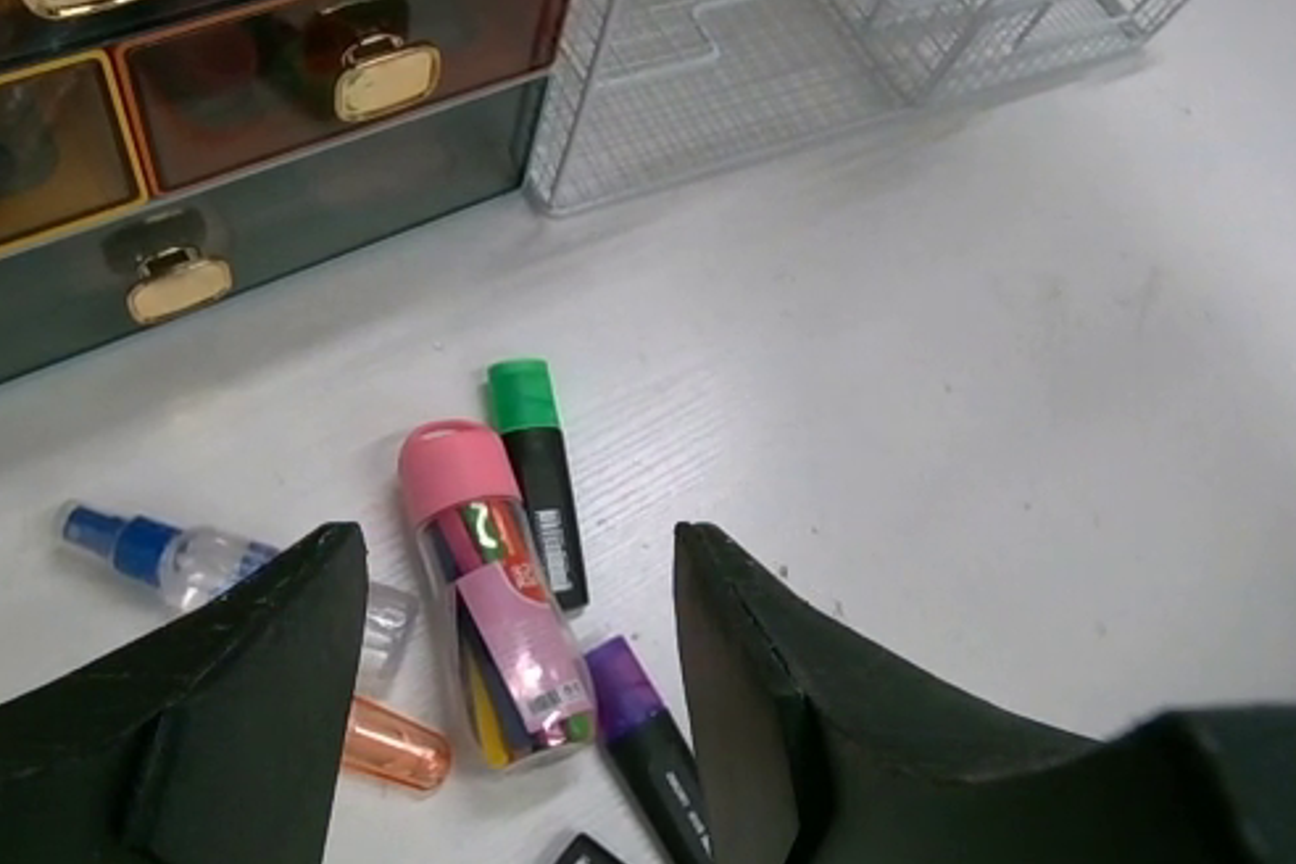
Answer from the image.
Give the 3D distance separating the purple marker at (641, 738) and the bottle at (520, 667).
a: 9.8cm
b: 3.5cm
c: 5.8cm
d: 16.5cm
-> c
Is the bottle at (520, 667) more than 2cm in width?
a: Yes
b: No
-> a
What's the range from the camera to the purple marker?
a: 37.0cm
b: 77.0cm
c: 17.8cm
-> a
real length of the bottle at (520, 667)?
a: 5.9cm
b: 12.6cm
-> b
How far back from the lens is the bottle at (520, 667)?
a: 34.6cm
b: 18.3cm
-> a
